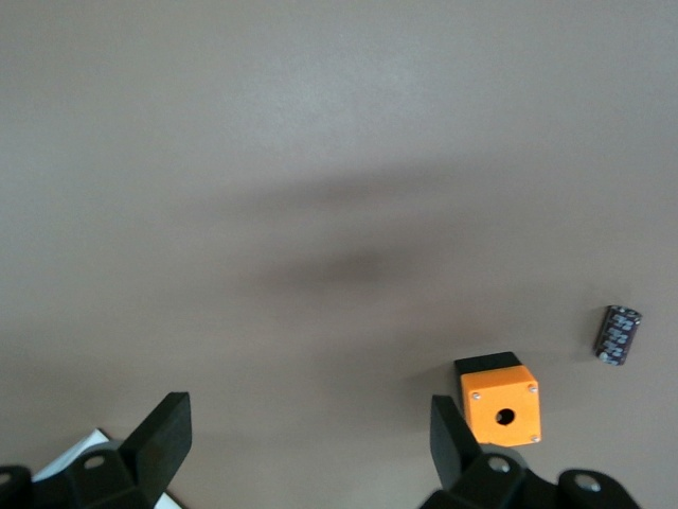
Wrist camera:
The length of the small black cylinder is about 6.6cm.
